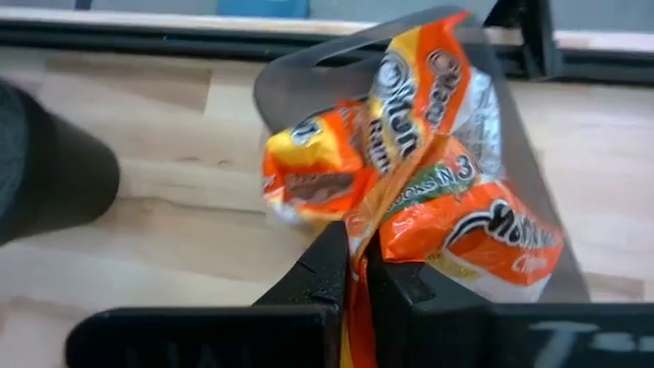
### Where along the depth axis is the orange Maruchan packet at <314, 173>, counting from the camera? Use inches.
I'd say 6.3 in.

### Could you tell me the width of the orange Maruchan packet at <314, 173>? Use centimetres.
4.8 cm

